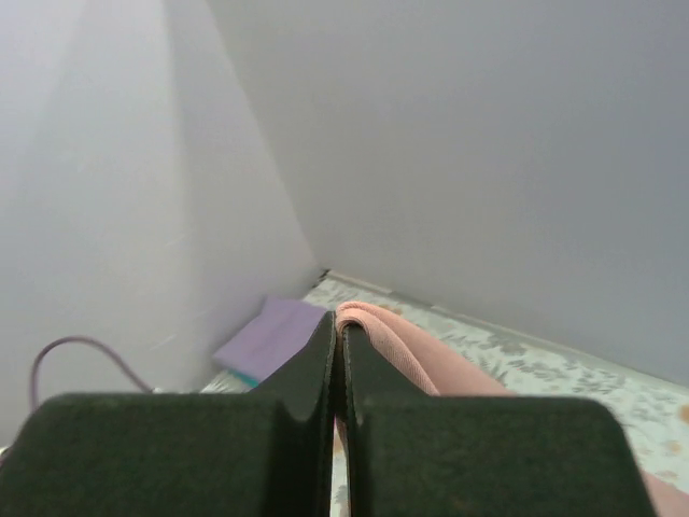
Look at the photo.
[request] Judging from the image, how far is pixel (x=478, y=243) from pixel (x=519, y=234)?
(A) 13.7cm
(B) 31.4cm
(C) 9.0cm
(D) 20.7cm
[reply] (C) 9.0cm
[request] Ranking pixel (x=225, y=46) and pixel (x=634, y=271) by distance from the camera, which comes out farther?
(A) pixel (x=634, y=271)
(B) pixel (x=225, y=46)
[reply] (B) pixel (x=225, y=46)
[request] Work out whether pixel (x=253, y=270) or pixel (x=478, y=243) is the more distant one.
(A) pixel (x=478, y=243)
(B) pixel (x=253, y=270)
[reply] (B) pixel (x=253, y=270)
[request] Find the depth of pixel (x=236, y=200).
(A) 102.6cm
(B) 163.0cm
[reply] (A) 102.6cm
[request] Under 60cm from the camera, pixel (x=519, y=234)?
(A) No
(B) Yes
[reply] (A) No
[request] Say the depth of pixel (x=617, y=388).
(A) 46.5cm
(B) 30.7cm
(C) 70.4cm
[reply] (C) 70.4cm
